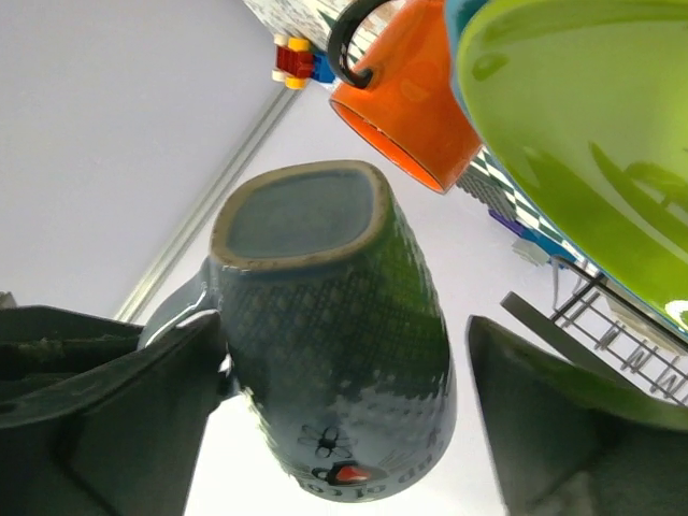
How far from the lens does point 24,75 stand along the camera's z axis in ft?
1.866

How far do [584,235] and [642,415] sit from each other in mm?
109

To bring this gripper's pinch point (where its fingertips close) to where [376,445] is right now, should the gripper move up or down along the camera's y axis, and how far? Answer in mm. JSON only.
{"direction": "down", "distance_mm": 30}

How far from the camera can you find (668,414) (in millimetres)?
65

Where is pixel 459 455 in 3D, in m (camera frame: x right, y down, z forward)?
(0.179, 0.305, 0.706)

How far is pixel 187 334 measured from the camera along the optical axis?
4.72 inches

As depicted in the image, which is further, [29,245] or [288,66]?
[29,245]

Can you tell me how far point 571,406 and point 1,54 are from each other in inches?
27.00

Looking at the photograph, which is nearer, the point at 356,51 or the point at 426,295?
the point at 426,295

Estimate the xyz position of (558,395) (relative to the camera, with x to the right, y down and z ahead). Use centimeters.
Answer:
(4.0, 2.6, 8.5)

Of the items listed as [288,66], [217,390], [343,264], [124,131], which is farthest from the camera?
[124,131]

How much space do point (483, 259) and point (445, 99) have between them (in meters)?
0.547

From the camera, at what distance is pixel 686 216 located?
12.5 cm

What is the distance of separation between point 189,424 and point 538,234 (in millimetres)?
626

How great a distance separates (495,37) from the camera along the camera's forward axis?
0.096 m

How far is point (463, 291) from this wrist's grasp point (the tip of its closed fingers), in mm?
630

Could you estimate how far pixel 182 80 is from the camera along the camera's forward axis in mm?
726

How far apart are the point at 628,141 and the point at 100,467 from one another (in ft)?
0.432

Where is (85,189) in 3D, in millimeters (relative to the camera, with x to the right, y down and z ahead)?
(-407, -107, 729)

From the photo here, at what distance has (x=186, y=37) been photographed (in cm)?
68.6

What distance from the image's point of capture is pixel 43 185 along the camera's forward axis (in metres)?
0.675

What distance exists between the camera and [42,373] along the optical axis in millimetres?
152

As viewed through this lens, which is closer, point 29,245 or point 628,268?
point 628,268

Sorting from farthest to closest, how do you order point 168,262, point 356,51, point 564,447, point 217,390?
point 168,262 > point 356,51 > point 217,390 > point 564,447

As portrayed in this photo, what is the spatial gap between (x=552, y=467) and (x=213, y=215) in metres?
0.900

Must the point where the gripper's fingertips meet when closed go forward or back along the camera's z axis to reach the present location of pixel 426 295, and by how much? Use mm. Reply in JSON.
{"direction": "back", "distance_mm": 30}

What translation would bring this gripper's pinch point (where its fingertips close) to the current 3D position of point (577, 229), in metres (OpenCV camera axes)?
(0.082, -0.030, 0.011)
